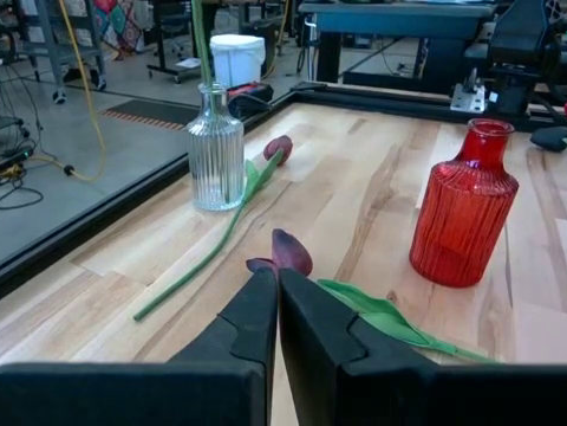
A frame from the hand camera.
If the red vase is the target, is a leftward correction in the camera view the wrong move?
Yes
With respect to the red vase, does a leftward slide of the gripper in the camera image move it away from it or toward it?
Away from it
